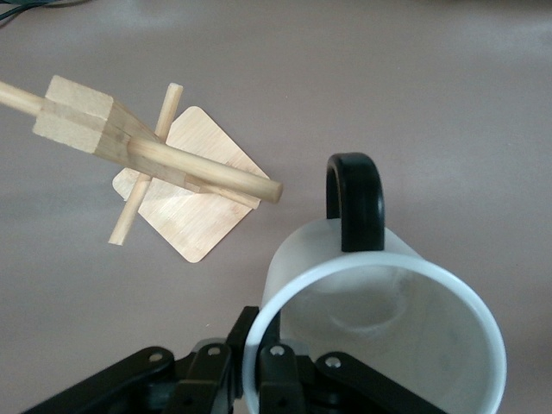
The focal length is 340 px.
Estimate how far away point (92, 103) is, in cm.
13.3
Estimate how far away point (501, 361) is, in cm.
12.0
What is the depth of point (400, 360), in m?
0.17
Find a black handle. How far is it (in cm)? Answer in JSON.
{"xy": [354, 185], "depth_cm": 11.9}
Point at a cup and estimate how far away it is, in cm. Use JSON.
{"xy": [349, 288], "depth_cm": 19.8}
